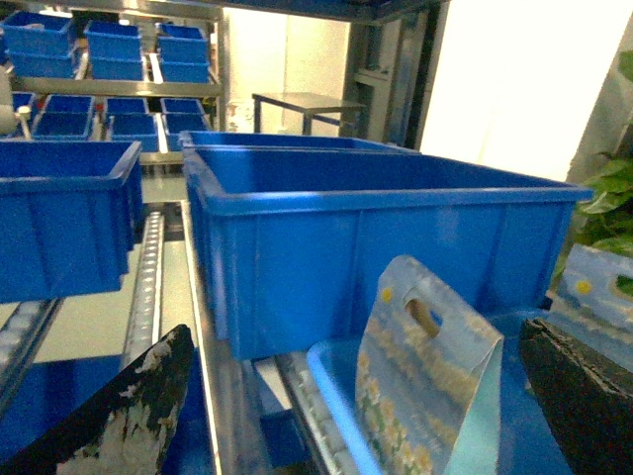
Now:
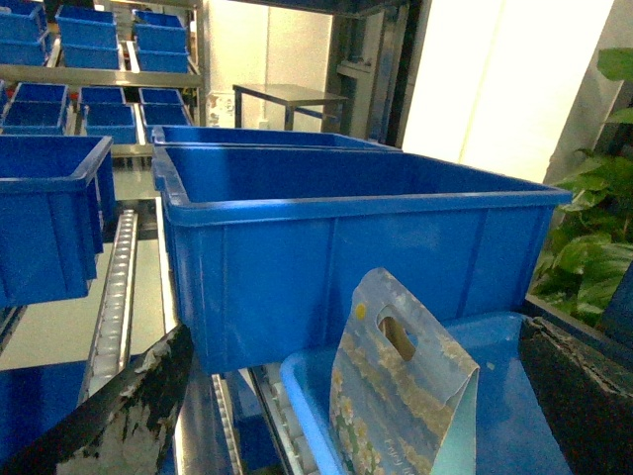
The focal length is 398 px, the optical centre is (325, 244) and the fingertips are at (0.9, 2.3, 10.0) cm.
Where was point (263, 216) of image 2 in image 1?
[293, 207]
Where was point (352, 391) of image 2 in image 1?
[379, 372]
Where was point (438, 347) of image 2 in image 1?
[463, 322]
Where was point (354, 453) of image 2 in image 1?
[380, 432]
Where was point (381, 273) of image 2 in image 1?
[406, 259]
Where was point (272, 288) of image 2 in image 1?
[300, 277]
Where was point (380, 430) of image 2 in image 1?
[406, 406]
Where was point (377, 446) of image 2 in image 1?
[403, 422]
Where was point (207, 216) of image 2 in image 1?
[241, 206]
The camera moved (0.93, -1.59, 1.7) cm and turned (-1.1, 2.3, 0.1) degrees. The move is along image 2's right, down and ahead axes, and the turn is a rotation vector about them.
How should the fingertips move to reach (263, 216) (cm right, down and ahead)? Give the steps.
Same point in image 1: (293, 207)
Lens distortion: small
With the camera's turn undone = (293, 207) rotated by (1.1, -2.3, -0.1) degrees = (277, 199)
Parallax in y = 199 - 216 = -17 px
Pixels from centre = 199 - 244 = -45 px
Depth = (focal length * move down - pixels from centre * move ahead) / parallax = (398 * (-1.59) - (-45) * 1.7) / (-17) = (-632.82 - (-76.5)) / (-17) = -556.32 / (-17) = 32.7 cm
Right of the camera = (x - centre x) * depth / focal length = (263 - 325) * 32.7 / 398 = -5.1 cm
Down from the camera = (y - centre y) * depth / focal length = (216 - 244) * 32.7 / 398 = -2.3 cm
Offset = (right, down, depth) - fingertips = (-5.1, -2.3, 32.7) - (0.9, 2.3, 10.0) = (-6.0, -4.6, 22.7) cm
Between the fingers? no
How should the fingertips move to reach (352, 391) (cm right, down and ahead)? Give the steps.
Same point in image 1: (379, 372)
Lens distortion: small
With the camera's turn undone = (379, 372) rotated by (1.1, -2.3, -0.1) degrees = (363, 363)
Parallax in y = 363 - 391 = -28 px
Pixels from centre = 363 - 244 = 119 px
Depth = (focal length * move down - pixels from centre * move ahead) / parallax = (398 * (-1.59) - 119 * 1.7) / (-28) = (-632.82 - 202.3) / (-28) = -835.12 / (-28) = 29.8 cm
Right of the camera = (x - centre x) * depth / focal length = (352 - 325) * 29.8 / 398 = 2.0 cm
Down from the camera = (y - centre y) * depth / focal length = (391 - 244) * 29.8 / 398 = 11.0 cm
Offset = (right, down, depth) - fingertips = (2.0, 11.0, 29.8) - (0.9, 2.3, 10.0) = (1.1, 8.7, 19.8) cm
Between the fingers? no
